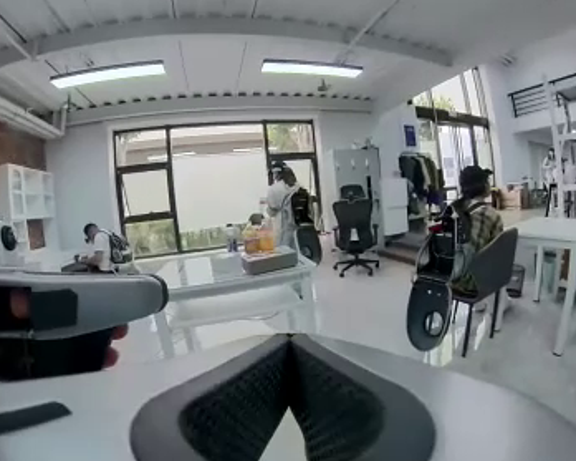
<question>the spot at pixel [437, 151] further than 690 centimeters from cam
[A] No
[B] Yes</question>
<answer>A</answer>
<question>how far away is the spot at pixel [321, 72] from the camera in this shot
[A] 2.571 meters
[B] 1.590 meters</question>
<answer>A</answer>
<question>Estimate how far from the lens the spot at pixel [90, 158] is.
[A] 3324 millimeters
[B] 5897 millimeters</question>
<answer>A</answer>
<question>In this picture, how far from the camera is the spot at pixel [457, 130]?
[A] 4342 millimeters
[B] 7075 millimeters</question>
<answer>A</answer>
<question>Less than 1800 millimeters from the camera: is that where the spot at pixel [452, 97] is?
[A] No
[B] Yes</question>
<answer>A</answer>
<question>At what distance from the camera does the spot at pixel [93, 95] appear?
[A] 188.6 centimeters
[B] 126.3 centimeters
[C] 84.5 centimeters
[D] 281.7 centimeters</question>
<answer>D</answer>
